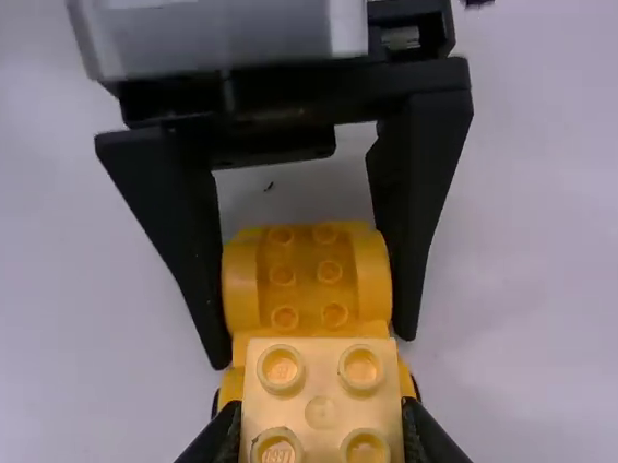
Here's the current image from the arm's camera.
Input: How far would the fingers have to move in a straight line to touch the pale yellow block at x=320, y=441, in centimeters? Tell me briefly.
Output: It's 1.5 centimetres.
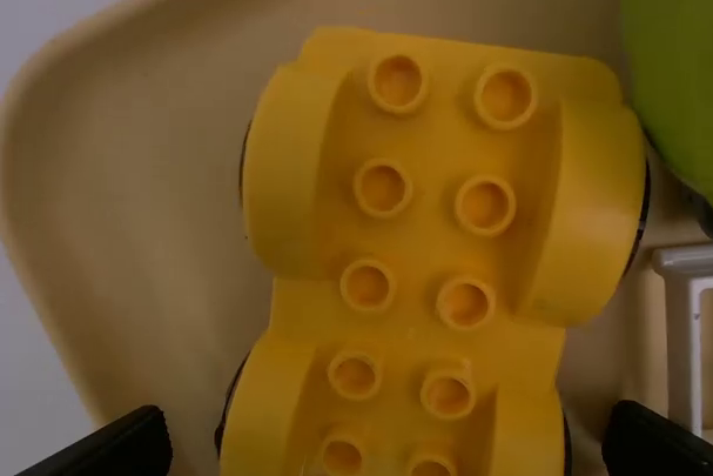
Input: How far would the fingers have to move in a straight line to touch the tan tray at x=141, y=201, in centimeters? Tell me briefly.
Output: It's 7.4 centimetres.
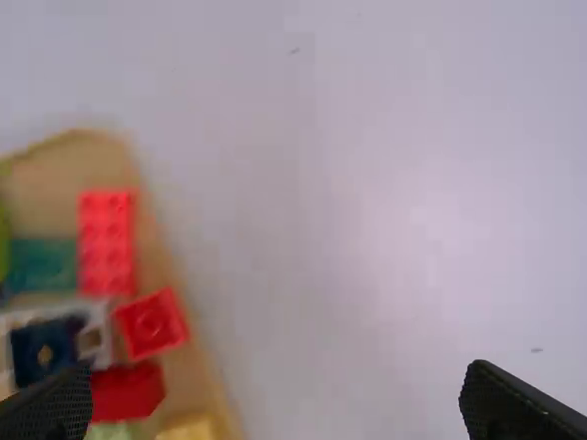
Input: How far would the fingers have to move in a straight line to touch the red block, in centimeters? Tell me briefly.
Output: It's 17.1 centimetres.
